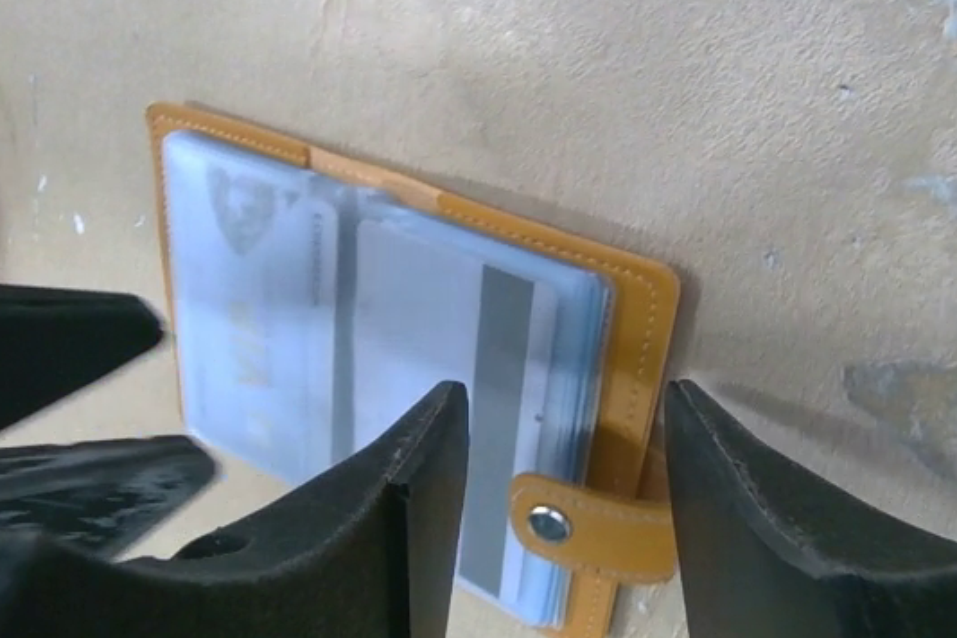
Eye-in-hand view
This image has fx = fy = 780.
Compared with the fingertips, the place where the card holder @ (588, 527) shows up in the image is lower.
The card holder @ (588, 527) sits 0.029 m from the gripper's fingertips.
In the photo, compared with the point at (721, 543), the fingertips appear higher.
